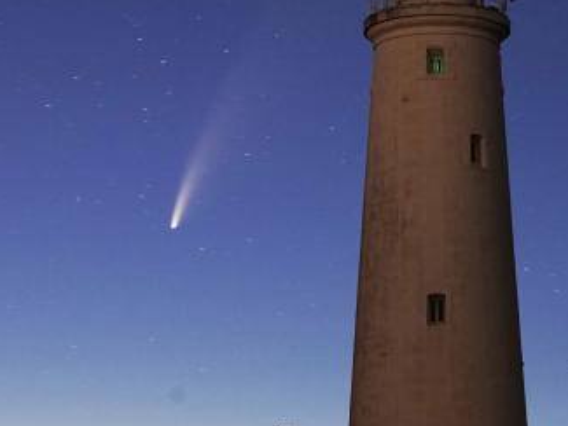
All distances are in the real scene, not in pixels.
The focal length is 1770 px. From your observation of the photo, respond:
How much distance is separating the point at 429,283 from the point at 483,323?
176cm

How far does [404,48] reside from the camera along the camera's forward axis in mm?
48923

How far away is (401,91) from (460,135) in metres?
2.06

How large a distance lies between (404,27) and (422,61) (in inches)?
44.7

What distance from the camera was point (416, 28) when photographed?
4883 centimetres

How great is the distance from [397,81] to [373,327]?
6.80 meters

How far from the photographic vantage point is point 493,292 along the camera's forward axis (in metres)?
47.7

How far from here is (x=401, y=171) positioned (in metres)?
48.2

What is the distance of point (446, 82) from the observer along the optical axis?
48.5m

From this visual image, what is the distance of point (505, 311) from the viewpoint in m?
47.9

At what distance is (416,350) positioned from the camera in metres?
47.2

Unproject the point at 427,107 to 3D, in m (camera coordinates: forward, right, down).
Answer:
(48.28, 3.89, -2.88)

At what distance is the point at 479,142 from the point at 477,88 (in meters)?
1.51

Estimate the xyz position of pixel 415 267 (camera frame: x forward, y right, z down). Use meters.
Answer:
(47.52, 3.48, 1.46)

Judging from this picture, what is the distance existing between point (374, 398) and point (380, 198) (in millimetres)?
5467

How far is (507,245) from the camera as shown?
48.5 m

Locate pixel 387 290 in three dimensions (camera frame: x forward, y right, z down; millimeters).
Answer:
(47871, 2758, 2082)

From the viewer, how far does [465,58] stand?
160 feet
